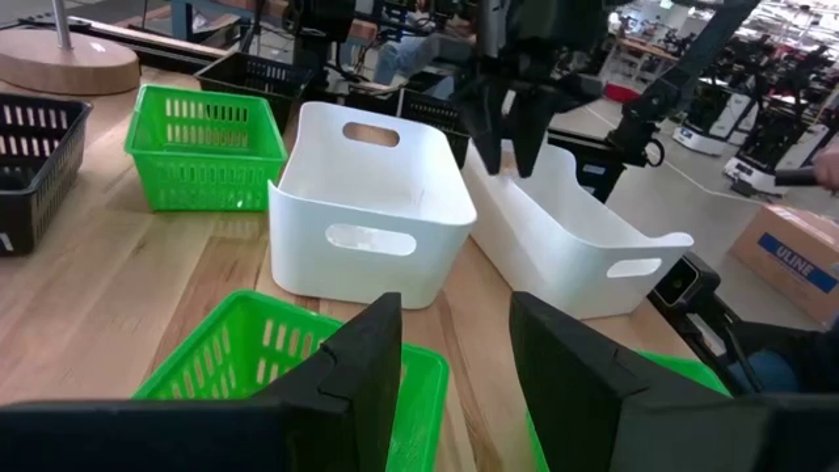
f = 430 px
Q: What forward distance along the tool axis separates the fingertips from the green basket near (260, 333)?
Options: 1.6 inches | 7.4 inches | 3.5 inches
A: 3.5 inches
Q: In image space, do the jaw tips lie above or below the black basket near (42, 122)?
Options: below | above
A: below
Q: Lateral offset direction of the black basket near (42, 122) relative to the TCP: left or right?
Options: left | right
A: left
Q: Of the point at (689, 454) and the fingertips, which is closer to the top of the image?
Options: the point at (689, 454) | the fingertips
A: the fingertips
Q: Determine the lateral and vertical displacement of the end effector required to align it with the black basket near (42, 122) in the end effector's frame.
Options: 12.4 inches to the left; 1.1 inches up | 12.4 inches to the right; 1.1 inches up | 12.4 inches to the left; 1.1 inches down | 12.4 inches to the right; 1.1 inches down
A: 12.4 inches to the left; 1.1 inches up
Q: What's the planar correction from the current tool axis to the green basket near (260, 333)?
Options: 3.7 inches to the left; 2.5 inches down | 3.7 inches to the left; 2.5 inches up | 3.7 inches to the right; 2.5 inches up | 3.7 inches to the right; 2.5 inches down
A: 3.7 inches to the left; 2.5 inches down
